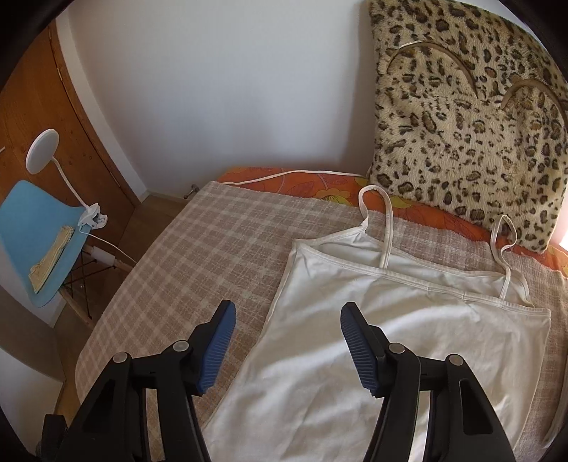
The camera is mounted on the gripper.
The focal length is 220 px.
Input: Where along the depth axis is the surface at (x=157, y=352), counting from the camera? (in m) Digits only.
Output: 0.235
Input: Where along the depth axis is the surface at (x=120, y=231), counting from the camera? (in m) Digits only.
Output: 1.142
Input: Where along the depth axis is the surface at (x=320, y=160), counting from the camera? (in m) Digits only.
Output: 0.492
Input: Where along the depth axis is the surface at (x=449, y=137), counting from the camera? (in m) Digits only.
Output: 0.219
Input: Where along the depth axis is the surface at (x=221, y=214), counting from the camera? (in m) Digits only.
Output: 0.387
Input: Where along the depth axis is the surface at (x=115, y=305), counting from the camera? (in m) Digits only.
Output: 0.312
